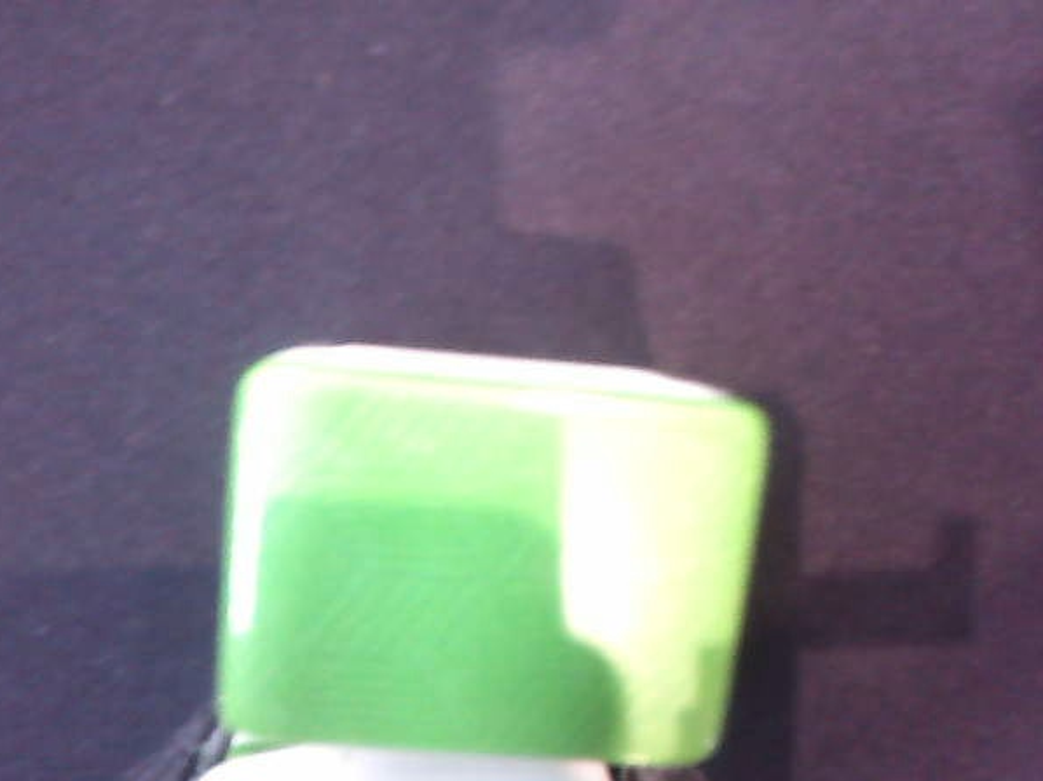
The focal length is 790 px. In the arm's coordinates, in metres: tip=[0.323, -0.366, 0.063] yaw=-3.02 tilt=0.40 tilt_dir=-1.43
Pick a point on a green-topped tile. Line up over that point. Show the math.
Green-topped tile: pixel (490, 558)
Going straight down, the gripper lands at: (427, 737)
Gap right in the picture ≈ 0.008 m
Gap up in the picture ≈ 0.029 m
Picture right, in the arm's axes = (cos(yaw), sin(yaw)) = (cos(-3.02), sin(-3.02)) = (-0.993, -0.121)
Picture up, in the arm's axes = (-sin(yaw), cos(yaw)) = (0.121, -0.993)
Move = gap right · picture right + gap up · picture up = 0.008 · (-0.993, -0.121) + 0.029 · (0.121, -0.993) = (-0.004, -0.030) m
New position = tip + move = (0.323, -0.366) + (-0.004, -0.030) = (0.319, -0.396) m
Length of the move = √((-0.004)² + (-0.030)²) = 0.030 m
Lined up before moving (within 0.02 m)? 0.030 ≥ 0.02, so no
